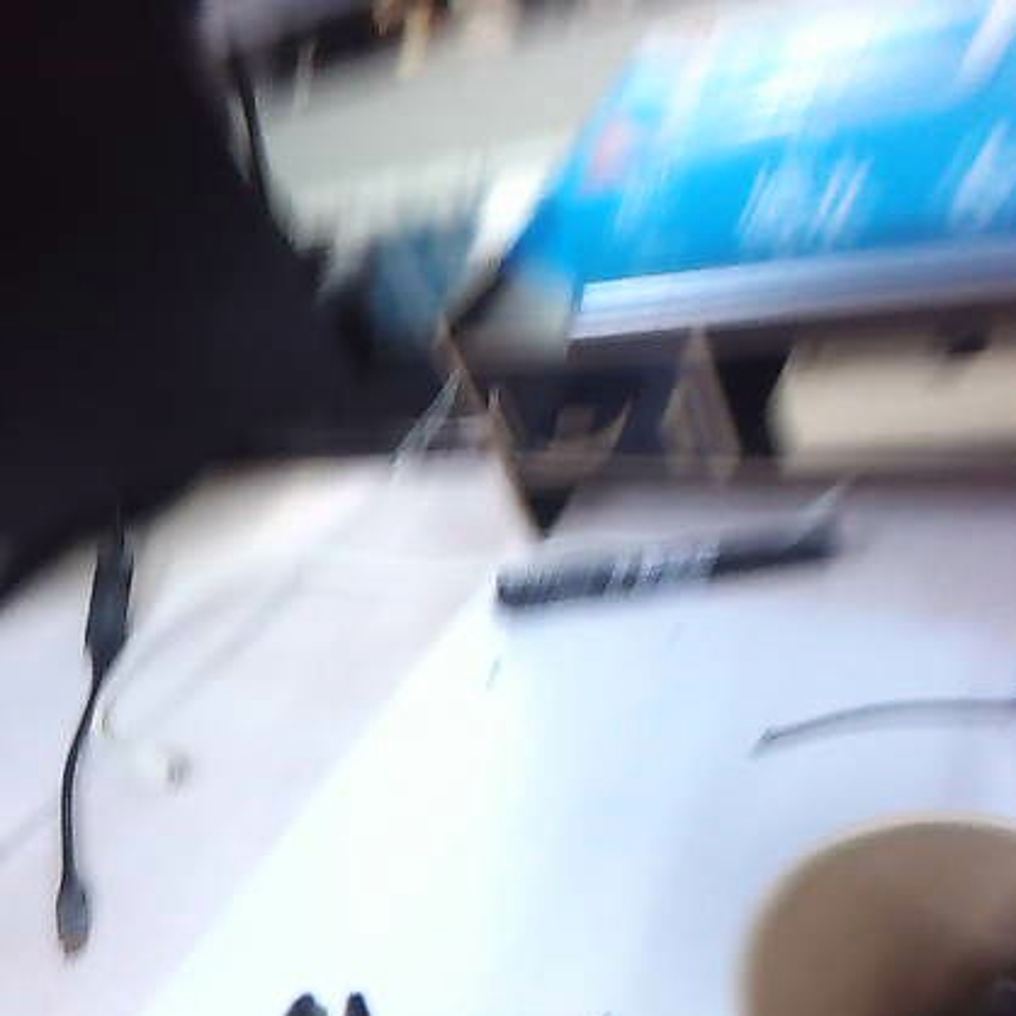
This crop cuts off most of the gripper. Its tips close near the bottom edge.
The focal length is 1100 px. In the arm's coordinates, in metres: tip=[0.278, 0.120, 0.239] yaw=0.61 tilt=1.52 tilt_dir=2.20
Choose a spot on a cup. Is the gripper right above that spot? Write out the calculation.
Cup: pixel (878, 941)
Going straight down, the gripper lands: below the image
Offset right in the image ~ 0.050 m
Offset up in the image ~ 0.085 m
Image right, in the arm's axes = (cos(yaw), sin(yaw)) = (cos(0.61), sin(0.61)) = (0.820, 0.573)
Image up, in the arm's axes = (-sin(yaw), cos(yaw)) = (-0.573, 0.820)
Move = offset right * image right + offset up * image up = 0.050 * (0.820, 0.573) + 0.085 * (-0.573, 0.820) = (-0.008, 0.098) m
Target = tip + move = (0.278, 0.120) + (-0.008, 0.098) = (0.270, 0.218) m
Distance to move = sqrt((-0.008)**2 + 0.098**2) = 0.098 m
Lined up (within 0.02 m)? 0.098 >= 0.02, so no
